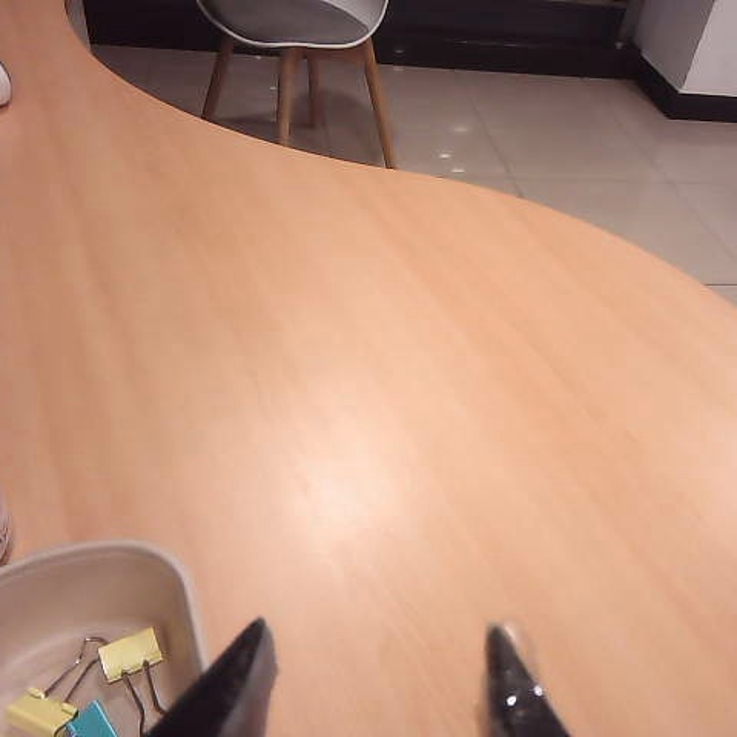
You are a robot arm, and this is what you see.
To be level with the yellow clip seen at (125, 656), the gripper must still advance 14.7 centimetres.
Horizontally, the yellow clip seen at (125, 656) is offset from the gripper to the left.
